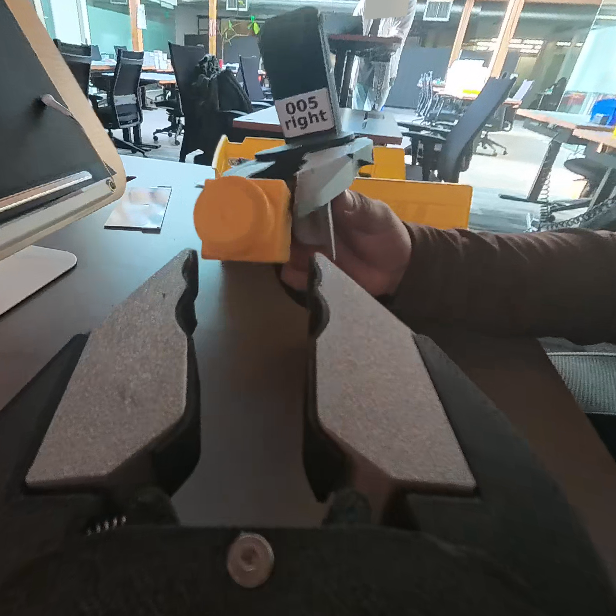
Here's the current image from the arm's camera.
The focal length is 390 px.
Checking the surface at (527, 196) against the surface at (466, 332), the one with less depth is the surface at (466, 332).
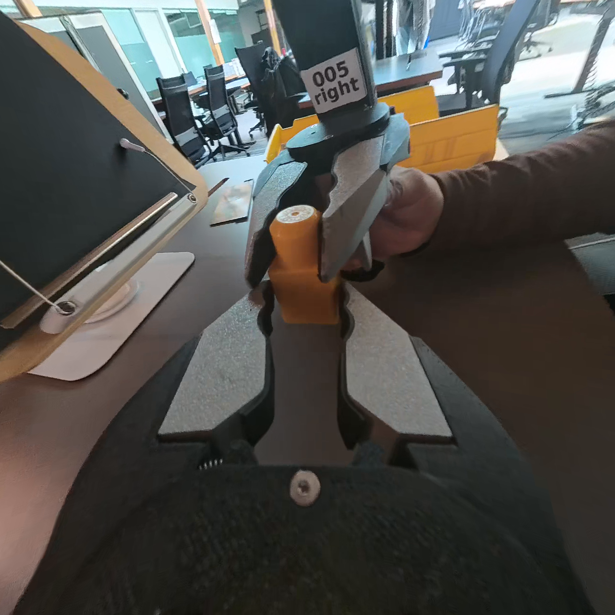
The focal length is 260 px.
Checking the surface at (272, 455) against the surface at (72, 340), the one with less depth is the surface at (272, 455).
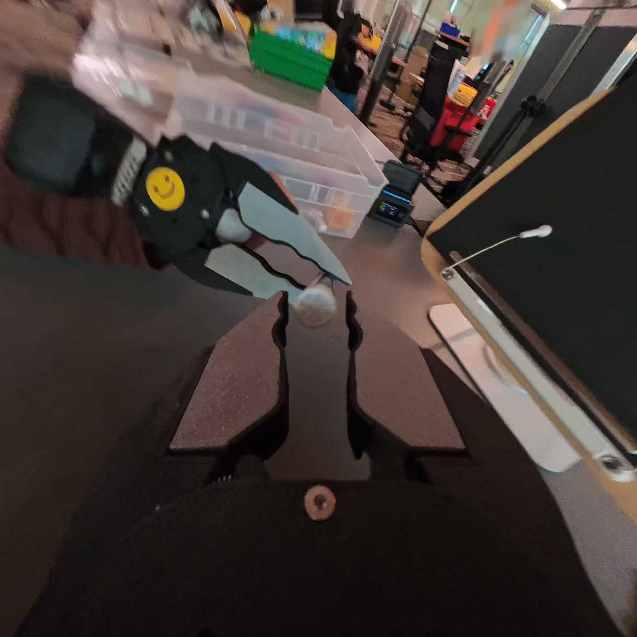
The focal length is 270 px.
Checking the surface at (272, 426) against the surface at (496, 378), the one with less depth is the surface at (272, 426).
